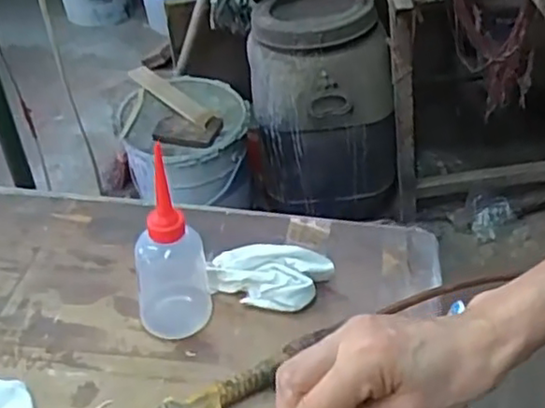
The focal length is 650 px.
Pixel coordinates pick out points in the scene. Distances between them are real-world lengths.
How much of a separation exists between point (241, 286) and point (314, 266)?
2.76 inches

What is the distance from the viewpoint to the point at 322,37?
136.1cm

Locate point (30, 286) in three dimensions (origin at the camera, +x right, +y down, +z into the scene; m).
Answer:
(-0.226, 0.077, 0.644)

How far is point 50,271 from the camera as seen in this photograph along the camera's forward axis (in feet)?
2.157

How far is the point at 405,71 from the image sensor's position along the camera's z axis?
1353 mm

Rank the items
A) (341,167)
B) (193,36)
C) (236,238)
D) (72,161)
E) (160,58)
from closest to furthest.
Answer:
1. (236,238)
2. (341,167)
3. (193,36)
4. (72,161)
5. (160,58)

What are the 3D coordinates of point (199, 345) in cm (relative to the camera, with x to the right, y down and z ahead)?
(-6.3, 12.4, 58.4)

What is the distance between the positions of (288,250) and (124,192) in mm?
1333

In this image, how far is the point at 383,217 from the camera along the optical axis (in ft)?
5.412

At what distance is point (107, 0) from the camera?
2.593 meters

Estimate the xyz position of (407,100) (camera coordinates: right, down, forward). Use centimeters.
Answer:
(29.7, -22.9, 140.4)

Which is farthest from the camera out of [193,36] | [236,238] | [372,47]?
[193,36]

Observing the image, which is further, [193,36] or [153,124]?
[193,36]

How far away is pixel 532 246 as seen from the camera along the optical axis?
1.568m

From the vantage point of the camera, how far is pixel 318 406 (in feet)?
1.005

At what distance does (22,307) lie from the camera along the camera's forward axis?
2.051ft

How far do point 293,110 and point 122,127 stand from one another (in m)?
0.385

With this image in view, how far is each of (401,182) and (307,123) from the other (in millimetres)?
317

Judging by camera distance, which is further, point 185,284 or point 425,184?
point 425,184

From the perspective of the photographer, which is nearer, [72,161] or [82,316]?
[82,316]

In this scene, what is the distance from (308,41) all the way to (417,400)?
1.146 metres

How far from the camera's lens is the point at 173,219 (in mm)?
533

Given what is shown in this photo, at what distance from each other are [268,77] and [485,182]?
0.589m
